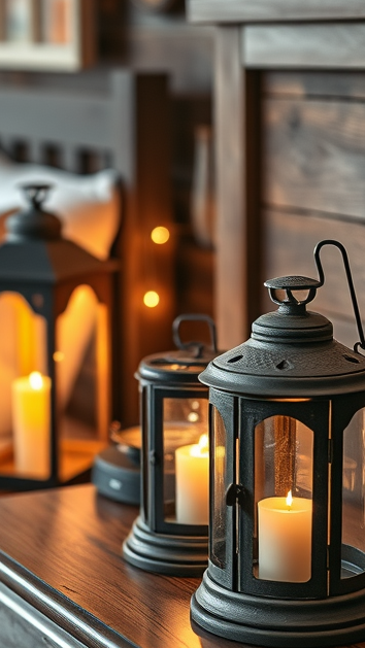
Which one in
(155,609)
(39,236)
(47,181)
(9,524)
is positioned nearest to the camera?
(155,609)

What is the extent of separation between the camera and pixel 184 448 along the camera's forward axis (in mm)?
1490

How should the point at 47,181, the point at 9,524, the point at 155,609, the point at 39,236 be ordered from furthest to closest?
1. the point at 47,181
2. the point at 39,236
3. the point at 9,524
4. the point at 155,609

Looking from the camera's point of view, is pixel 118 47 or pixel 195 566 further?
pixel 118 47

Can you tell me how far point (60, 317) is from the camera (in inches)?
85.2

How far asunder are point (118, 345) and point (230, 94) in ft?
2.34

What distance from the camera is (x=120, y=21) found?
261 centimetres

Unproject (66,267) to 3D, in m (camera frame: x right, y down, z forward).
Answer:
(-0.19, -0.09, 2.01)

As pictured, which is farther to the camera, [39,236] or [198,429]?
[39,236]

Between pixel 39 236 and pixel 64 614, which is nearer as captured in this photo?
pixel 64 614

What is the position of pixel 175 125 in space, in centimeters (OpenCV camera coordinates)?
(-1, -39, 242)

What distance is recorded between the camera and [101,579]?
55.5 inches

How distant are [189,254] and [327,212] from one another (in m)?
0.71

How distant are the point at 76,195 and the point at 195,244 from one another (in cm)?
25

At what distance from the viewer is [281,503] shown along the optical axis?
129 centimetres

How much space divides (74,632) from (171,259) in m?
1.18

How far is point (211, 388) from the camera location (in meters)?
1.28

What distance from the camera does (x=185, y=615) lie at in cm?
131

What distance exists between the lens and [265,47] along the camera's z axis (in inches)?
69.2

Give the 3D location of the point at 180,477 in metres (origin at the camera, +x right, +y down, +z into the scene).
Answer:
(0.00, 0.18, 1.46)

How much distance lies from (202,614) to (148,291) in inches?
45.8

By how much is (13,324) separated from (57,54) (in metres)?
0.71

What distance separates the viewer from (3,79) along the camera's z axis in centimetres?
320
